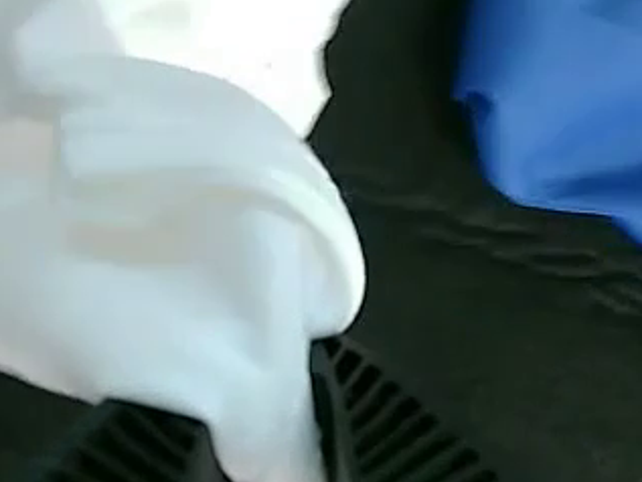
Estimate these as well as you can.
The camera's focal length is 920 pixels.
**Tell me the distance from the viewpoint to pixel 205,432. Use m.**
0.111

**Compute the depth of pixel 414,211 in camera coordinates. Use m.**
0.306

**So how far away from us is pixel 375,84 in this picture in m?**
0.301

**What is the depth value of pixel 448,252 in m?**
0.309

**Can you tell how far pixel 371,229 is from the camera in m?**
0.303

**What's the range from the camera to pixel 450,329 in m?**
0.309

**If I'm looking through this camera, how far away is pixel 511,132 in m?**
0.286

